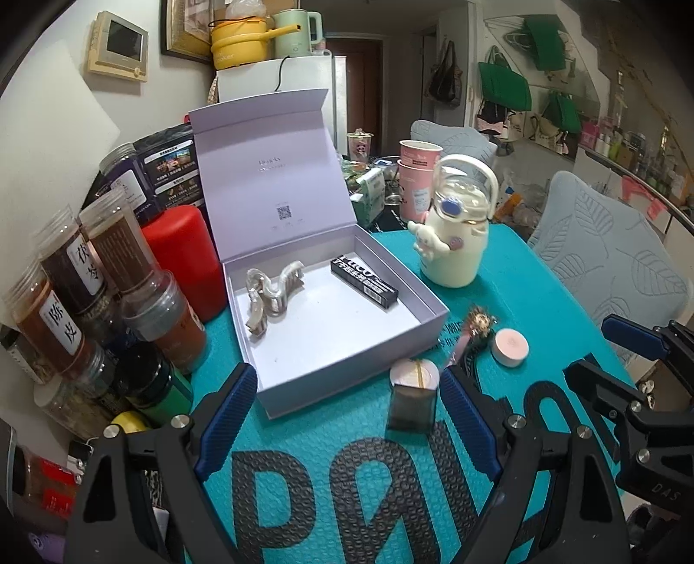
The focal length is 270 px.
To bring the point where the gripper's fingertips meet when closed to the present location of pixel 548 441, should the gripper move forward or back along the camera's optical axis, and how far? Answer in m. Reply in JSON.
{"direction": "back", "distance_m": 0.074}

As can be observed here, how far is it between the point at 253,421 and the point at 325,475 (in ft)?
0.306

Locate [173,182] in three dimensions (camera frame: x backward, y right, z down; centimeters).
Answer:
(-32.0, -26.4, -17.0)

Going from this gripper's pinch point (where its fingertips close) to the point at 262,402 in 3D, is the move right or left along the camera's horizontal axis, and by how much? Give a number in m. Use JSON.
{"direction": "left", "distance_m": 0.077}

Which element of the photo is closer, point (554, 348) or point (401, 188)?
point (554, 348)

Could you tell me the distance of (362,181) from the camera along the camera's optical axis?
46.5 cm

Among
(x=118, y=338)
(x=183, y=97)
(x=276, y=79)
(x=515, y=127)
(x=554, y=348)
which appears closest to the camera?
(x=118, y=338)

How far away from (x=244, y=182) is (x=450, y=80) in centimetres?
219.3

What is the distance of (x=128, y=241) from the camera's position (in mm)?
192

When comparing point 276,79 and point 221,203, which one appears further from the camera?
point 276,79

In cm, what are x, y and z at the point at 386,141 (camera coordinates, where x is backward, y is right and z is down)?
(-336.9, 58.5, -219.7)

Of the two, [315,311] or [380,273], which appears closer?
[315,311]

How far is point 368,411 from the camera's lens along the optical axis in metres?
0.253

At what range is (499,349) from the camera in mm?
279

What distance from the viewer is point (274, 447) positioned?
0.732 feet

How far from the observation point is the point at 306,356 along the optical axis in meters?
0.303

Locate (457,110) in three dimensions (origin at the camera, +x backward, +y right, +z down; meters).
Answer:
(-1.651, 0.913, -1.486)

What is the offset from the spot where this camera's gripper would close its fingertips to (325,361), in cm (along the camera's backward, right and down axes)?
(-16.8, -2.3, 4.3)

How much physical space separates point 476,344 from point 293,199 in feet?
1.067

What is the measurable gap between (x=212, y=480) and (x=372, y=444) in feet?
0.542

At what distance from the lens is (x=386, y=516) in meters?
0.172

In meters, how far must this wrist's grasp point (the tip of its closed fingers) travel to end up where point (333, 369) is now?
0.116

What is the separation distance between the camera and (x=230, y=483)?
18.9 cm

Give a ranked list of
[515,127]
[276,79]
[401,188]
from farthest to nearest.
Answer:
[515,127]
[276,79]
[401,188]

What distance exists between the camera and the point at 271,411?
0.782ft

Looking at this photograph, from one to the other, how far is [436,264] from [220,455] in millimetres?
354

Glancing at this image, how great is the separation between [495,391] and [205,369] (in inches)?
13.80
